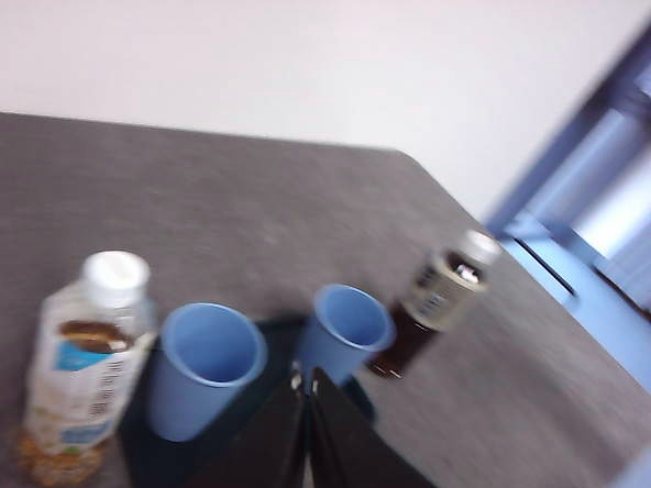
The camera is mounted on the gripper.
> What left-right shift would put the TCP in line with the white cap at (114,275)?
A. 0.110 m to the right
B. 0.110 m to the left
B.
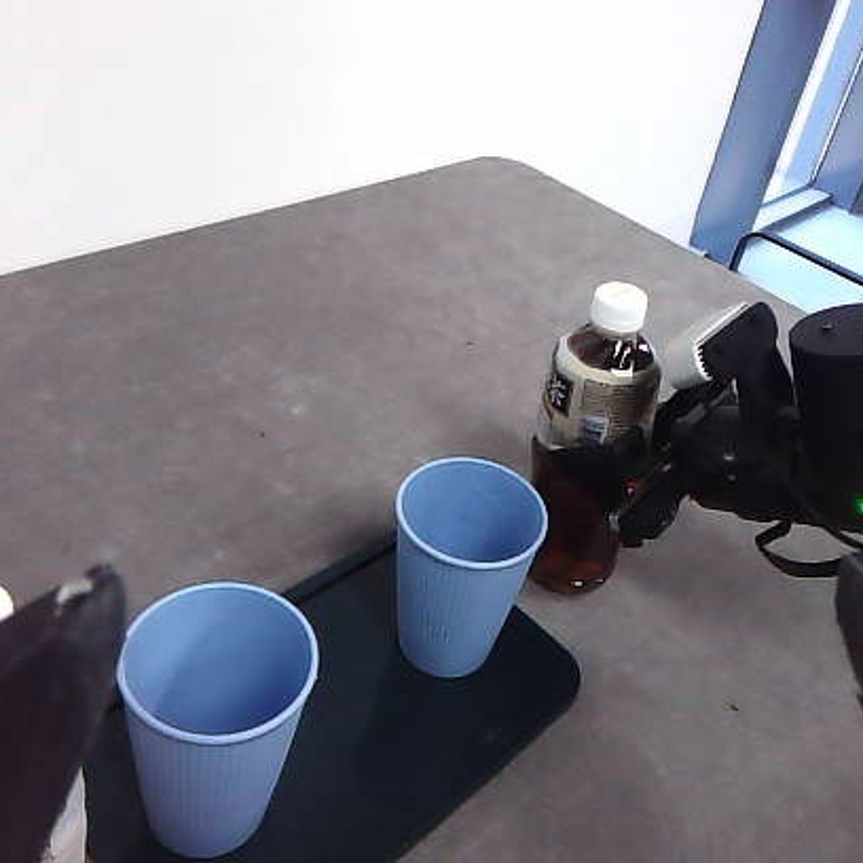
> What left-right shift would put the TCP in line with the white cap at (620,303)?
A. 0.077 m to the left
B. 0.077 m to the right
B.
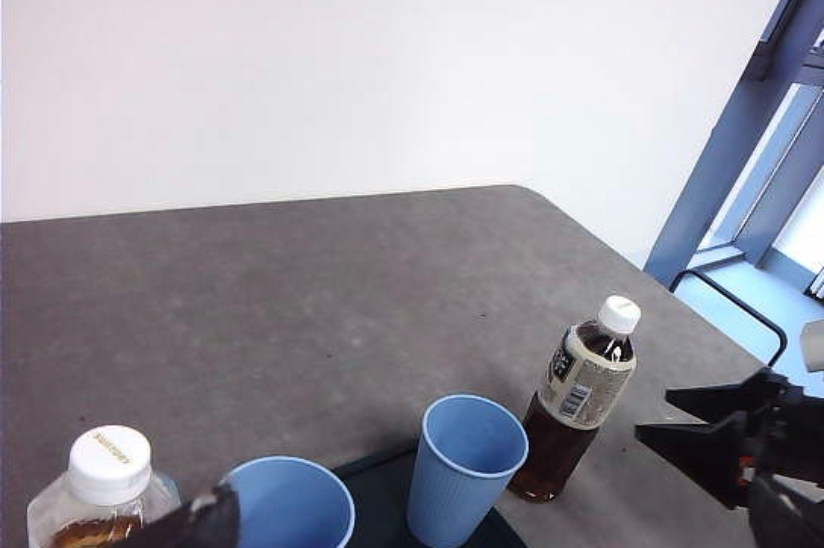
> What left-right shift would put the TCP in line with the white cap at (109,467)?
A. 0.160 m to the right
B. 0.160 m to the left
B.
